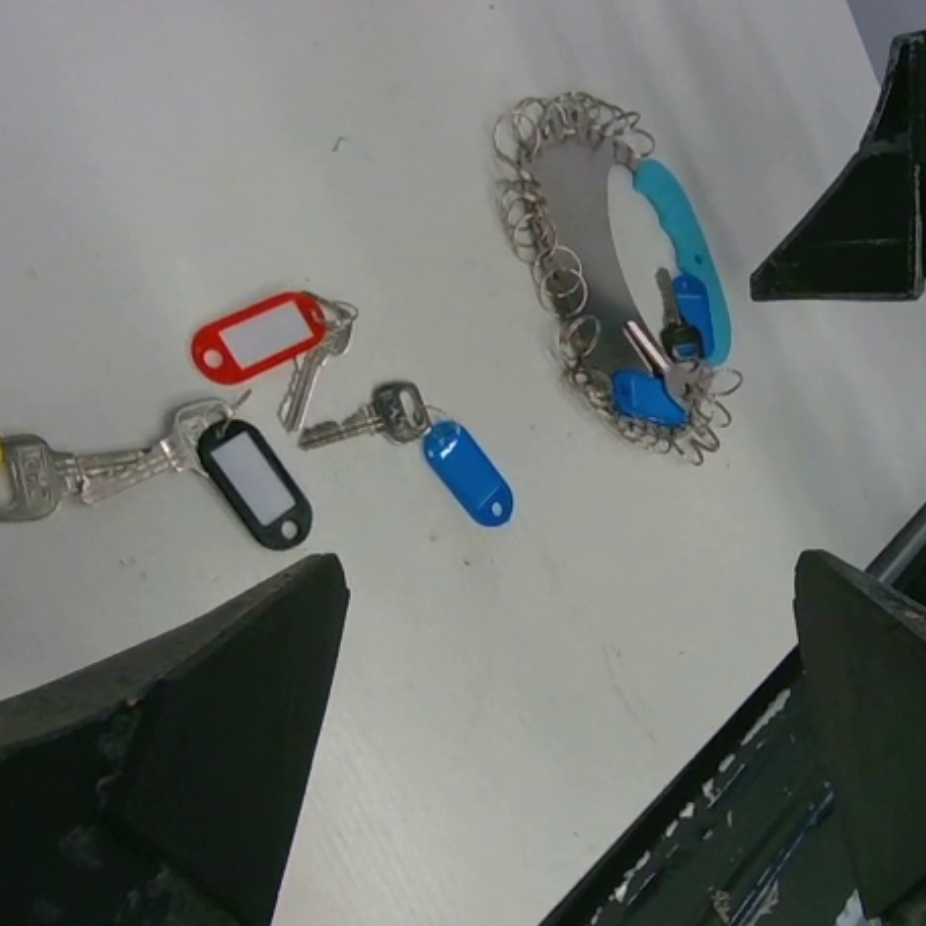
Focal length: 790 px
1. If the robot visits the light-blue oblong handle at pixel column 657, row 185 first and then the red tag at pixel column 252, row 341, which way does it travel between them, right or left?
Left.
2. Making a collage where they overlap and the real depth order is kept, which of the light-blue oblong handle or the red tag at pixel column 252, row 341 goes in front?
The red tag.
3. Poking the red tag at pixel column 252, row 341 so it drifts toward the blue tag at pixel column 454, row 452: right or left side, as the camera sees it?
Left.
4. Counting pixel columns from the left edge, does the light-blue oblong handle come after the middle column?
Yes.
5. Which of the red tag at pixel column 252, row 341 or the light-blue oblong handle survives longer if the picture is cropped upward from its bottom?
The light-blue oblong handle.
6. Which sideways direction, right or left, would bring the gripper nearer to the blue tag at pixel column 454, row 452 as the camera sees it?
Left.
